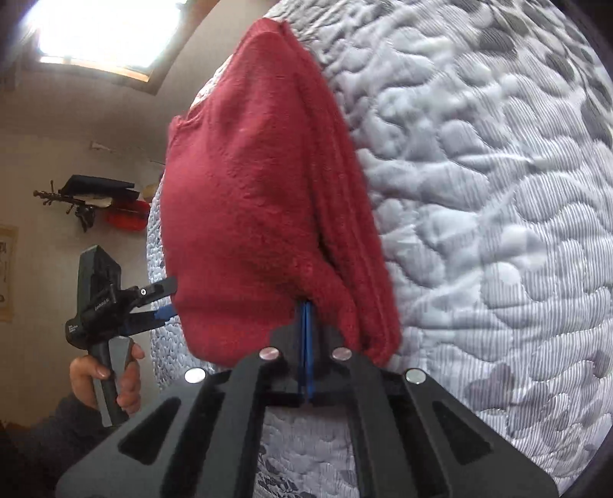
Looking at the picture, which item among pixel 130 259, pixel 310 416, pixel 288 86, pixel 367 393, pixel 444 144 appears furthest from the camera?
pixel 130 259

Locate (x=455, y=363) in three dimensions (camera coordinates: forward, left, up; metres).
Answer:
(0.082, -0.067, -0.051)

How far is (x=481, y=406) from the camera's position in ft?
0.23

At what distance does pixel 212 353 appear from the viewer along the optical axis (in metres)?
0.16

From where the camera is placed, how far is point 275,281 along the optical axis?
122 millimetres

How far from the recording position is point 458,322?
84 millimetres

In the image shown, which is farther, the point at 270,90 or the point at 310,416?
the point at 310,416

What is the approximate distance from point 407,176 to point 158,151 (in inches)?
112.15

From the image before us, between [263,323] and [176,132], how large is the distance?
0.23 meters

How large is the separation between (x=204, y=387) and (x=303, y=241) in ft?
0.26

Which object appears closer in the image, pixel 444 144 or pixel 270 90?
pixel 444 144

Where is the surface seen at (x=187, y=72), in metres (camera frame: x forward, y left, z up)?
(1.313, 0.979, 1.462)

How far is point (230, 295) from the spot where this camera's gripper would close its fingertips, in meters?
0.05

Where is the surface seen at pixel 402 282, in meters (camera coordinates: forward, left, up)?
(0.105, -0.045, -0.015)

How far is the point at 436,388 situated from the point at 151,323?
0.29m

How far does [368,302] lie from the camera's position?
0.344ft

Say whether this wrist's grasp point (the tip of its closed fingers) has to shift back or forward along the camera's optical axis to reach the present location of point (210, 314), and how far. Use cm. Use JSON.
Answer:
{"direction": "forward", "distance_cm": 3.0}

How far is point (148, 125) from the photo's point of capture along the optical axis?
1704mm

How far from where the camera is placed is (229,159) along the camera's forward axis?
0.411 feet

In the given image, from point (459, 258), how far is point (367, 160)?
6.9 centimetres

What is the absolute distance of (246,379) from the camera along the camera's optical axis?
64 millimetres

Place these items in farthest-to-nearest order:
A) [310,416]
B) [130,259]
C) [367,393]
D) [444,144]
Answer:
1. [130,259]
2. [310,416]
3. [444,144]
4. [367,393]

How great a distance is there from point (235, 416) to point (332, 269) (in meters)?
0.08

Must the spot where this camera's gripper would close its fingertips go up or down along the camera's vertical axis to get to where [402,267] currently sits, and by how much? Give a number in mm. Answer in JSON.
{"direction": "up", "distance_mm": 29}

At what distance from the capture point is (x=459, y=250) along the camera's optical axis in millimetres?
87

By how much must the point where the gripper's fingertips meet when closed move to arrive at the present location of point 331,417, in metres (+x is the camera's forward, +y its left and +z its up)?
(0.001, -0.015, -0.075)

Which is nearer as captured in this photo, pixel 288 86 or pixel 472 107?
pixel 472 107
